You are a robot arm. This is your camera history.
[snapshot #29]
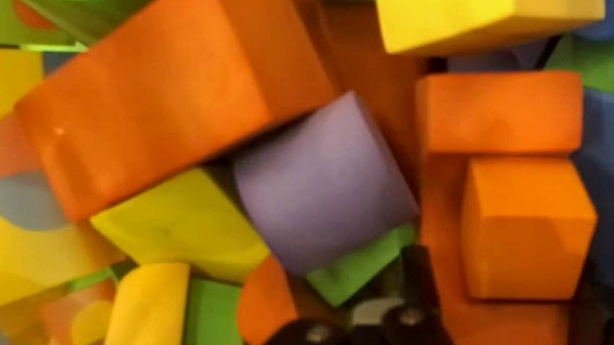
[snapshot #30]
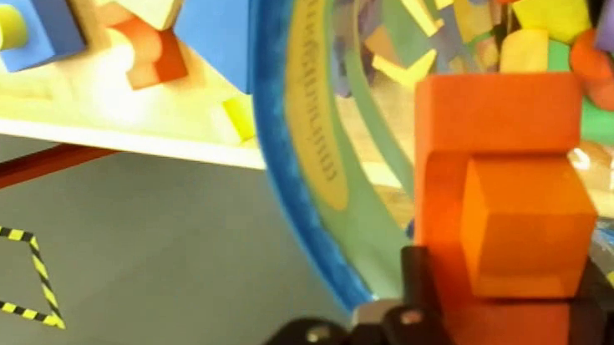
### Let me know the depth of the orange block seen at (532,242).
13.1 centimeters.

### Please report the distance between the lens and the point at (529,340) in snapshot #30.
14.0 centimeters.

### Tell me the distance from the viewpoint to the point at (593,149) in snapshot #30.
36.6 centimeters.

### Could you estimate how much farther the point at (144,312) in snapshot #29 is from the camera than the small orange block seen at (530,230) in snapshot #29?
4.4 centimeters.

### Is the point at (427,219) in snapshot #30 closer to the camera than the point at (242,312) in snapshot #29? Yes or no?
Yes.

